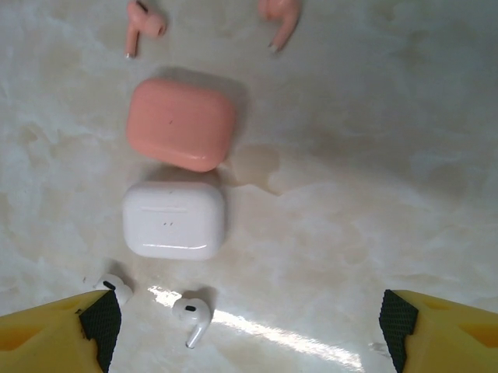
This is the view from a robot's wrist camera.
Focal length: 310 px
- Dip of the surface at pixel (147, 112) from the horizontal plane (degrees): 5
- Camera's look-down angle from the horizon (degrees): 80
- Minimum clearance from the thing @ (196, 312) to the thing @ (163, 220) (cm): 2.6
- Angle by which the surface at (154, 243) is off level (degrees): 6
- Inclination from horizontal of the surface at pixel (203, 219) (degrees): 19
